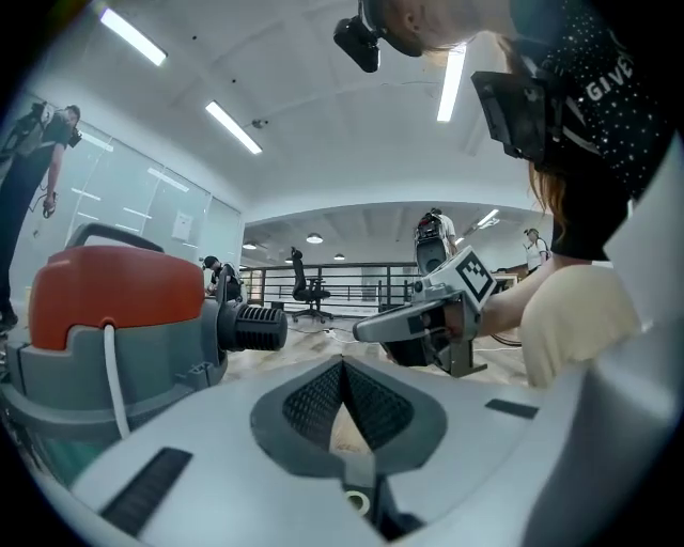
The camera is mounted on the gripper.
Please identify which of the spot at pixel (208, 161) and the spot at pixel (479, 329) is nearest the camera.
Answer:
The spot at pixel (479, 329)
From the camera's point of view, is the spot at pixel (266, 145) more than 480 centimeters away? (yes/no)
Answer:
No
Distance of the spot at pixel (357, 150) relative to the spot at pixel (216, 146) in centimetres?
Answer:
About 317 centimeters
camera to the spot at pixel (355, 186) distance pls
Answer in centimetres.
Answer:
About 309 centimeters
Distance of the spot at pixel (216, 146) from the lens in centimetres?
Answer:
About 242 centimeters
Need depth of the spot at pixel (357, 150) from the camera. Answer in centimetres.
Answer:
About 315 centimeters
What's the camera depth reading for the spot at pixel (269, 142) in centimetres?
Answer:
About 288 centimeters
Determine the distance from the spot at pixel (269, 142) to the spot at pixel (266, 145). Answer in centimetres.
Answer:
About 12 centimeters
